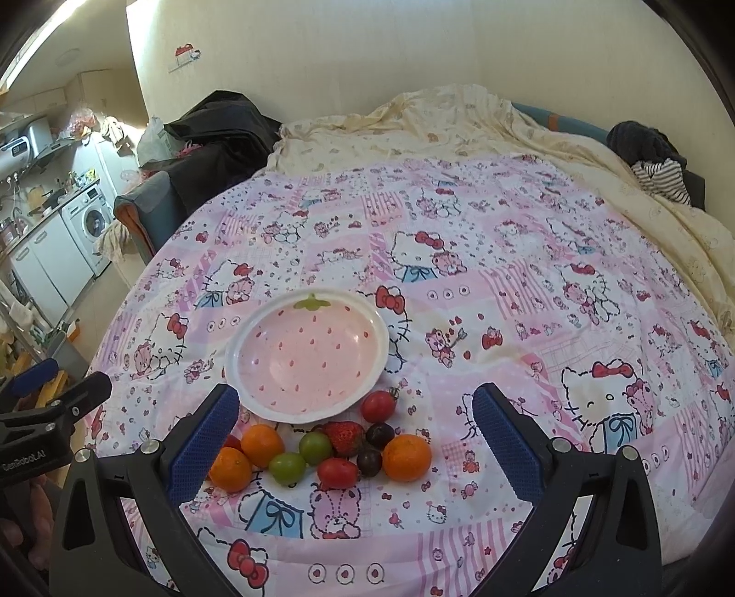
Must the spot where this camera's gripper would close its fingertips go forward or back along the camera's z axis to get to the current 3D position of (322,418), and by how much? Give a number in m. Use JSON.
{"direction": "forward", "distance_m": 0.123}

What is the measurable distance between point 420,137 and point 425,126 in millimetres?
111

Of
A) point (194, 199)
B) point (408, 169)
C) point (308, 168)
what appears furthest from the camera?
point (308, 168)

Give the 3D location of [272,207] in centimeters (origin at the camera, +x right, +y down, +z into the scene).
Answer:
(-20.7, -24.3, 65.2)

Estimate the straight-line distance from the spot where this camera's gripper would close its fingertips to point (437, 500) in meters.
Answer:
0.152

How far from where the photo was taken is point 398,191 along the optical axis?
607mm

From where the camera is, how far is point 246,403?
0.895ft

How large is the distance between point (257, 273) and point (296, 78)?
1.374 meters

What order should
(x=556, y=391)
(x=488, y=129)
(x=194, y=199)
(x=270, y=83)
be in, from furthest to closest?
(x=270, y=83), (x=488, y=129), (x=194, y=199), (x=556, y=391)

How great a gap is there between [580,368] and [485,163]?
0.762 m

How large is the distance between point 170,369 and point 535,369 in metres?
0.461

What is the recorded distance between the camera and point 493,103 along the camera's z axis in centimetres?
100.7

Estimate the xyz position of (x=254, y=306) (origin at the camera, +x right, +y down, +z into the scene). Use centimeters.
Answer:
(-14.7, 0.2, 39.3)

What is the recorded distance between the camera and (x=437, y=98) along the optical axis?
3.696 ft

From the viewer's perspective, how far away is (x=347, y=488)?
0.690ft

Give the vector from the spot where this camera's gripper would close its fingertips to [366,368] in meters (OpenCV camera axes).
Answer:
(0.011, 0.034, 0.182)

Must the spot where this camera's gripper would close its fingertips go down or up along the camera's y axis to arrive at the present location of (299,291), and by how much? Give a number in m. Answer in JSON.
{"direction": "up", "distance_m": 0.056}

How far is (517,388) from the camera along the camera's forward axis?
0.818 feet

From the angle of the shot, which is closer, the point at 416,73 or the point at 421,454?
the point at 421,454

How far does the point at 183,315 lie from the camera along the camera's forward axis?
0.387 meters

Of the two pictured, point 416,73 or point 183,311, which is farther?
point 416,73

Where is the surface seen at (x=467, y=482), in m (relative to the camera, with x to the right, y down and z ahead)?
(0.095, 0.151, 0.193)

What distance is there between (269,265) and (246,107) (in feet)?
3.640

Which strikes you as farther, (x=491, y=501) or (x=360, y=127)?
(x=360, y=127)

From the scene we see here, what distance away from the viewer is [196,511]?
0.176 m

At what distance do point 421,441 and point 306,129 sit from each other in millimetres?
1532

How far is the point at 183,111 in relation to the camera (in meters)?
1.115
